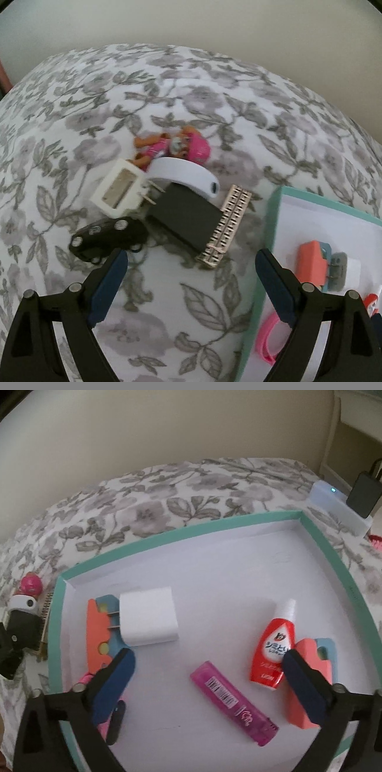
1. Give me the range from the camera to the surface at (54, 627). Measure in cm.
approximately 14.1 cm
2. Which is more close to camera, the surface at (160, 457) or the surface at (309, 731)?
the surface at (309, 731)
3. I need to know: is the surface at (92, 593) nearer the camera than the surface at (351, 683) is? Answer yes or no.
no
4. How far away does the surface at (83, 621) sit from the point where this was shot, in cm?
approximately 16.5 cm
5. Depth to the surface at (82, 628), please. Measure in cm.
approximately 16.1 cm
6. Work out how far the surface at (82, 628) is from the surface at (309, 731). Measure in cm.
approximately 23.3 cm
